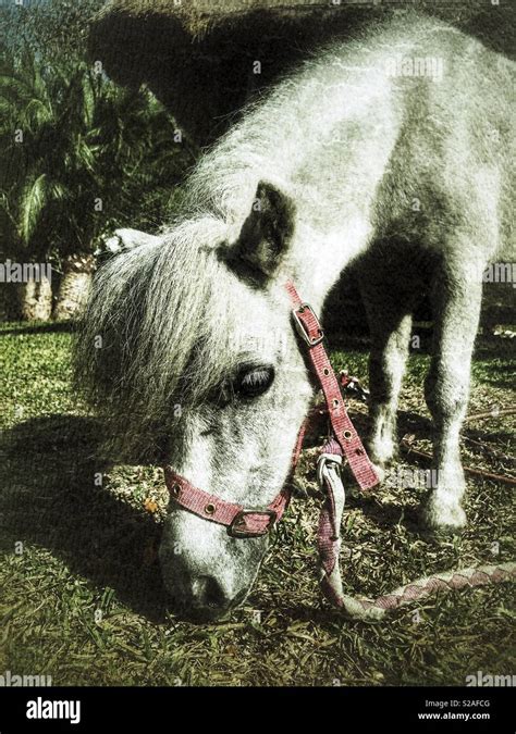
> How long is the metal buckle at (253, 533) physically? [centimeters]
4.8
